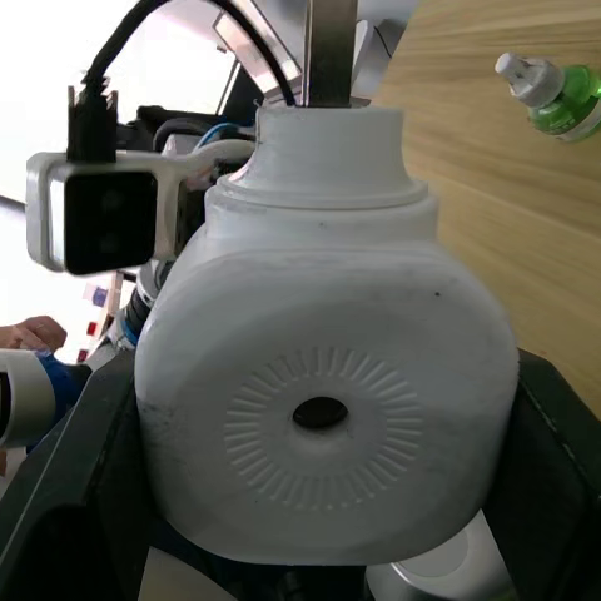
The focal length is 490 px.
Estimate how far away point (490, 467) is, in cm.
7.5
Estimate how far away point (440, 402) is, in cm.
7.0
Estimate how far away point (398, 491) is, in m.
0.08
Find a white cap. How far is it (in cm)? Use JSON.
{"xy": [535, 78], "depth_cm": 30.2}
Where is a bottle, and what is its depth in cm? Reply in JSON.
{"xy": [569, 100], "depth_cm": 30.7}
